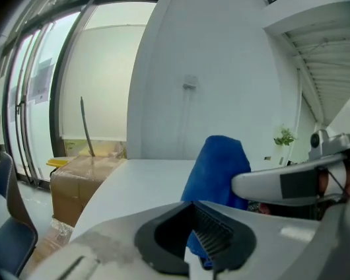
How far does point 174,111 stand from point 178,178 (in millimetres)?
432

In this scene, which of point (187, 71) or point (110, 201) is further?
point (187, 71)

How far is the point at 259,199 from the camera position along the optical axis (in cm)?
6.2

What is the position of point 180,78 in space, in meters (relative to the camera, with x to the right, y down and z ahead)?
(0.028, -0.405, 0.606)

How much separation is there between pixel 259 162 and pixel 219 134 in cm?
40.7

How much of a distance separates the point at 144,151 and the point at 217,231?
64.9 cm

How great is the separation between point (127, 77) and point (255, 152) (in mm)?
1450

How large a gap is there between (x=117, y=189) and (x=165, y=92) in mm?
576

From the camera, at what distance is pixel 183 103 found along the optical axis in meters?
0.643

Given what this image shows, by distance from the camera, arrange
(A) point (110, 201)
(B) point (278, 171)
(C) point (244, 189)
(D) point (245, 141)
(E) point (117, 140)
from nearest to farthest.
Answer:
(B) point (278, 171), (C) point (244, 189), (A) point (110, 201), (D) point (245, 141), (E) point (117, 140)

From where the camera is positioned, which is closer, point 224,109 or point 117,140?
point 224,109

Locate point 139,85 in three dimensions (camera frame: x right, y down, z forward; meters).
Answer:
(-0.215, -0.325, 0.559)

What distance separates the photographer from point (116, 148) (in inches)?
40.00

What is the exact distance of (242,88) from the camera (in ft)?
2.252

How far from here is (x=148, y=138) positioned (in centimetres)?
64.7

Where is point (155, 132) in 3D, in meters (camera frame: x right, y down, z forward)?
(-0.126, -0.050, 0.648)

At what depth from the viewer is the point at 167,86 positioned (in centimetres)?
60.5

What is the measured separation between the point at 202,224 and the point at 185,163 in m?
0.459

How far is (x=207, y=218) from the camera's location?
0.065 m

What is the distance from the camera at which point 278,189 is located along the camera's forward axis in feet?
0.157

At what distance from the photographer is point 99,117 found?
2.750 feet

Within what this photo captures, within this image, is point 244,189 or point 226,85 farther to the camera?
point 226,85

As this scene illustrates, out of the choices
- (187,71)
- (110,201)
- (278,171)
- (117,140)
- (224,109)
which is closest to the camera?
(278,171)
